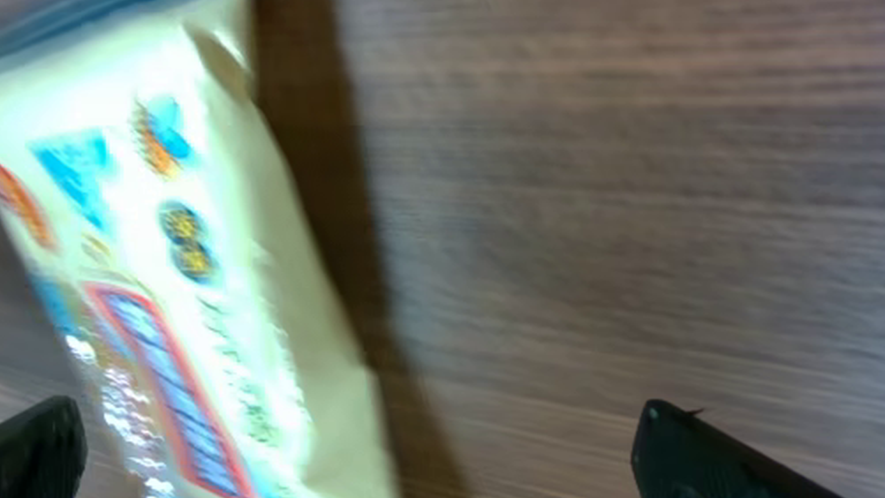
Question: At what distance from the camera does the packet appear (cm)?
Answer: The packet has a depth from the camera of 13 centimetres.

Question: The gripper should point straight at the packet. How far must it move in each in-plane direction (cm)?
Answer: Along its own axes, the gripper should go toward the packet by 6 centimetres to the left and 4 centimetres up.

